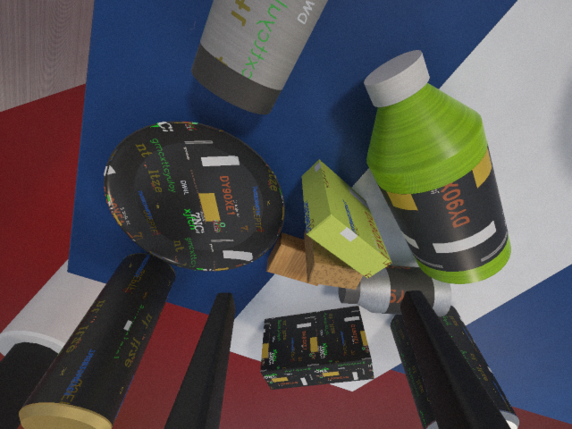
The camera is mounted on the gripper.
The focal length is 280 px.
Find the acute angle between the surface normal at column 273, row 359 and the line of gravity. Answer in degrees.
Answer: Roughly 90°
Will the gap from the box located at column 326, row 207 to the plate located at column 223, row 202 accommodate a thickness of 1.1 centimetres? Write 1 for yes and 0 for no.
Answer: 1
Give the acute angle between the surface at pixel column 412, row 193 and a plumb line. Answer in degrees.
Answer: Roughly 57°
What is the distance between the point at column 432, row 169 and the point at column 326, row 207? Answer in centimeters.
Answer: Roughly 5.8 centimetres
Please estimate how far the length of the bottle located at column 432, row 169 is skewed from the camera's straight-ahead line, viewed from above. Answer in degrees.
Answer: Roughly 33°
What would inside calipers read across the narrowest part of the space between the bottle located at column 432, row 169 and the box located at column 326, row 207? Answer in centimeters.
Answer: Roughly 1.3 centimetres
